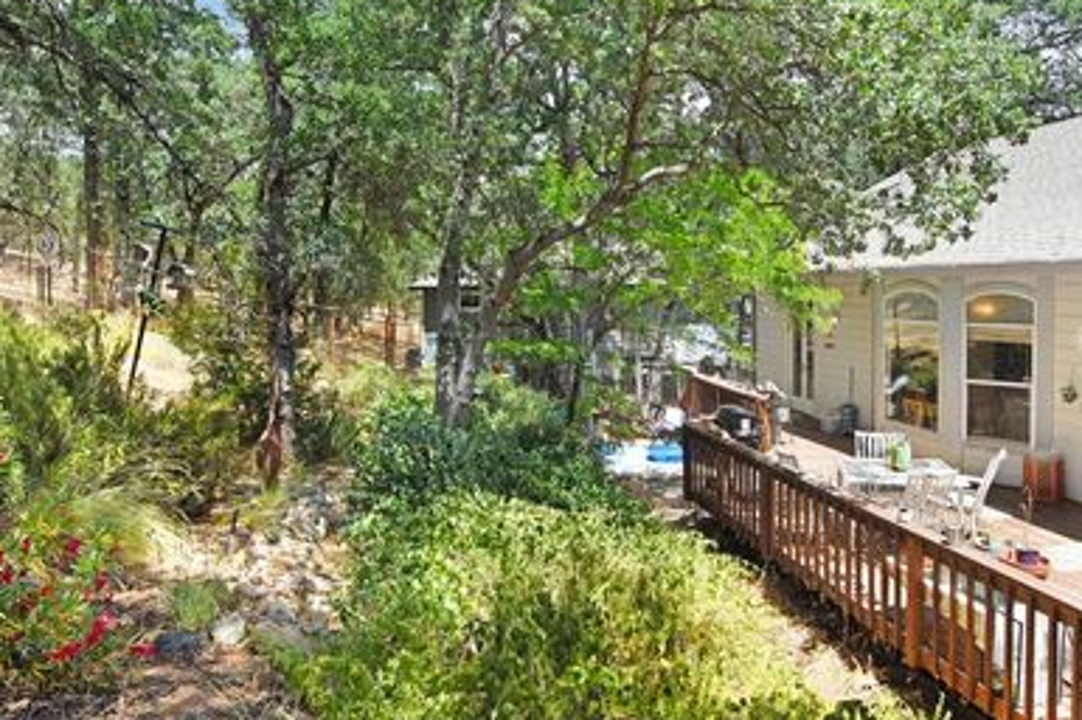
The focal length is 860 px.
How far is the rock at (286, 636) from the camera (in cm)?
473.4
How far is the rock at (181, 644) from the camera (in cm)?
439.8
